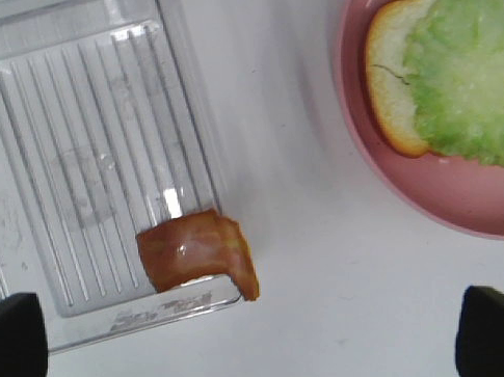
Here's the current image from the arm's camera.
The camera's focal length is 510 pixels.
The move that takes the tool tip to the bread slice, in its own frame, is 9 cm to the right, 6 cm up and 22 cm forward.
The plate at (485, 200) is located 26 cm from the end effector's fingertips.
